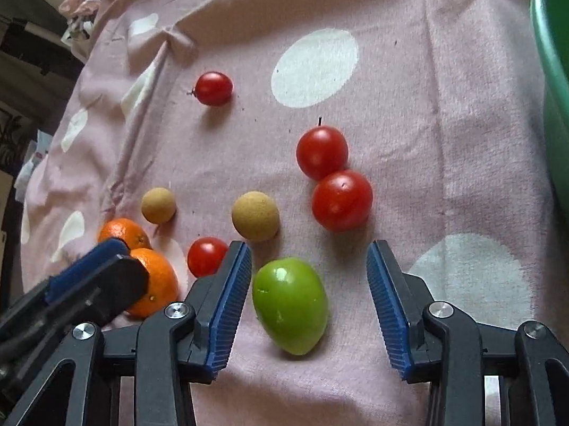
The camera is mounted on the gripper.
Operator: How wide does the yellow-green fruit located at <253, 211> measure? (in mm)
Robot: About 26 millimetres across.
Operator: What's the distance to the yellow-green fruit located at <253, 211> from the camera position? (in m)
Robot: About 0.172 metres.
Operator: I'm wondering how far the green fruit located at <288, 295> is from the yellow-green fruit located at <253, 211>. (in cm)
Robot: About 5.4 centimetres apart.
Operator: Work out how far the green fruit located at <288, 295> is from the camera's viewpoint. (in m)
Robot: Depth: 0.132 metres.
